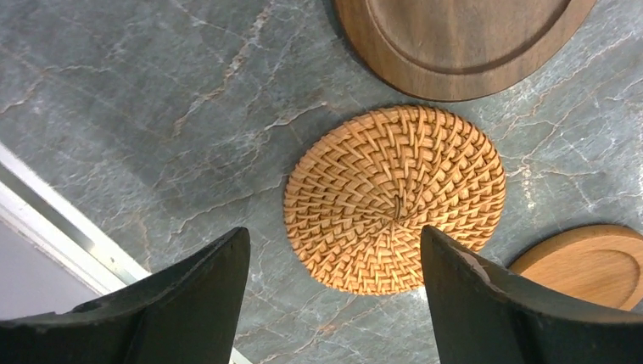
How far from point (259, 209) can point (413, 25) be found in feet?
0.308

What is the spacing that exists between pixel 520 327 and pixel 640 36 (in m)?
0.129

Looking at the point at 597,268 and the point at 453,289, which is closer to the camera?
the point at 453,289

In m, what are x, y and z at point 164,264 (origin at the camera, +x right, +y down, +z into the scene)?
(-0.073, 0.038, 0.172)

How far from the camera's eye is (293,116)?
13.8 centimetres

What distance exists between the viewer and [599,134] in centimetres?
15.0

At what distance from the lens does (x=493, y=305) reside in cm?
7.8

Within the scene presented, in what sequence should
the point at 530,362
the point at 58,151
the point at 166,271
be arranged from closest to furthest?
1. the point at 530,362
2. the point at 166,271
3. the point at 58,151

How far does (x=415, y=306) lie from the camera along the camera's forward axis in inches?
7.90

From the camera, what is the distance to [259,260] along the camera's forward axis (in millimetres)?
174

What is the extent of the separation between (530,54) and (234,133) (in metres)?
0.110

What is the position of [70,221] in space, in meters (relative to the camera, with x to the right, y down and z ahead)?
(-0.105, 0.017, 0.157)

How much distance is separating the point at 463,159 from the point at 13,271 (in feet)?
0.643

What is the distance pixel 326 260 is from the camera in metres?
0.169

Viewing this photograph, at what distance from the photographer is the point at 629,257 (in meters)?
0.182

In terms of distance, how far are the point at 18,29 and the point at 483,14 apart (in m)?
0.148

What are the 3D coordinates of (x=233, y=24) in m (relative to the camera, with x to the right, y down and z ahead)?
(-0.028, -0.051, 0.121)

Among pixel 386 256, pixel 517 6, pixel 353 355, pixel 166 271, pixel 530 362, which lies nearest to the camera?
pixel 530 362

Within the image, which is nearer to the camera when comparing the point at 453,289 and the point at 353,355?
the point at 453,289

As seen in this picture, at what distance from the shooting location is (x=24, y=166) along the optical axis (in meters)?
0.142

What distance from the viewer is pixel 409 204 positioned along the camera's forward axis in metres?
0.156

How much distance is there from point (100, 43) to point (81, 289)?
116mm
